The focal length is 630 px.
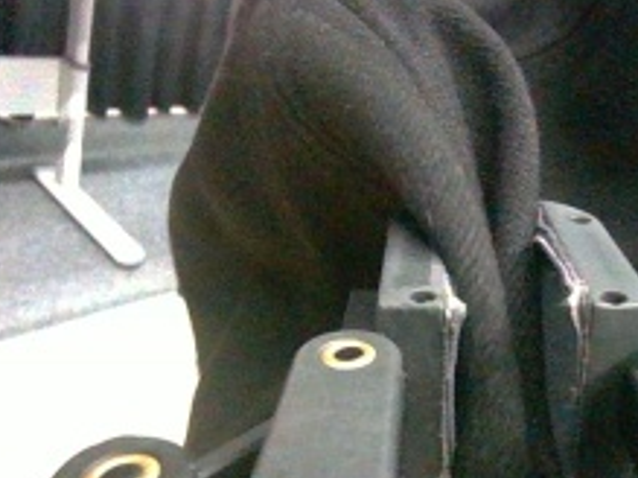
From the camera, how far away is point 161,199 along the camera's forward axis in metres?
1.963

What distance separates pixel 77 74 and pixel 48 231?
397 mm

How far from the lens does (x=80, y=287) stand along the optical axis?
156.0cm

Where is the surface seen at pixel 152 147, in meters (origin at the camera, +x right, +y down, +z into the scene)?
(-0.540, -0.307, 2.244)

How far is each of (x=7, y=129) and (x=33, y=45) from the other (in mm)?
318

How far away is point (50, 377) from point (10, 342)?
0.126m

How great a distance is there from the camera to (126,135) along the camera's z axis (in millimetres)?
2267

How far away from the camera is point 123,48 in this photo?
2.222 m

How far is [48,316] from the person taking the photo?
1.461 meters

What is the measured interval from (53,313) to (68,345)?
4.21 inches

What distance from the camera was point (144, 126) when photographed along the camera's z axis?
2360 mm

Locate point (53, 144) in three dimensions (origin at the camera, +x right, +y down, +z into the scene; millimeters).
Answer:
(-799, -292, 2114)

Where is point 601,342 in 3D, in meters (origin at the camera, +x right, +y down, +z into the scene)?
(0.035, 0.013, 0.075)

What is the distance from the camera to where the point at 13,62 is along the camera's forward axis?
5.314 feet

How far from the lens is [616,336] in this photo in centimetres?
7.4

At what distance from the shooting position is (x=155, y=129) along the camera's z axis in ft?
7.766
